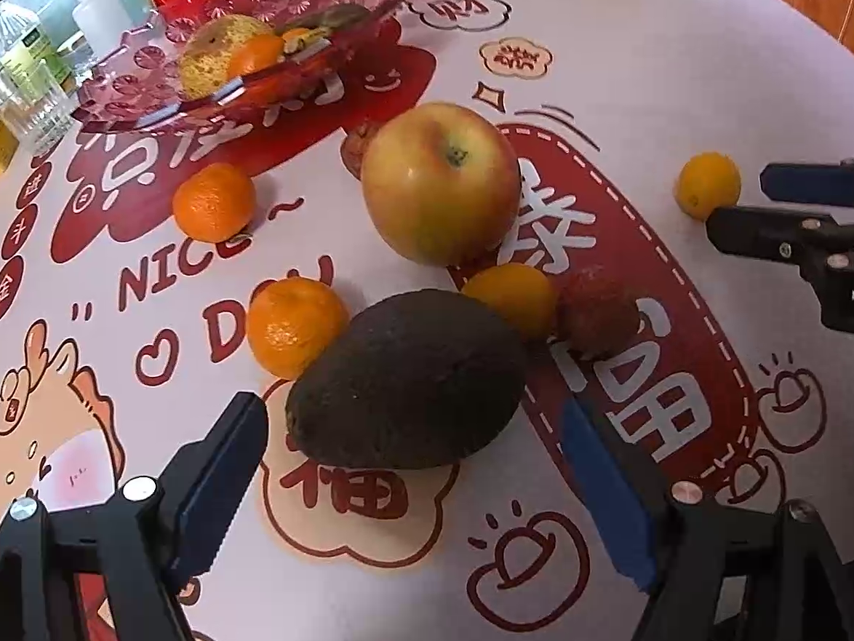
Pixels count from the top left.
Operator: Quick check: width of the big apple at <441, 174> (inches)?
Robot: 2.4
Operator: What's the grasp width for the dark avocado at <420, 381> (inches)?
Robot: 2.8
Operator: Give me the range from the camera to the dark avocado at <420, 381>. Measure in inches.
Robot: 4.7
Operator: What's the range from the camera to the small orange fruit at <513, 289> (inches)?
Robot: 6.1
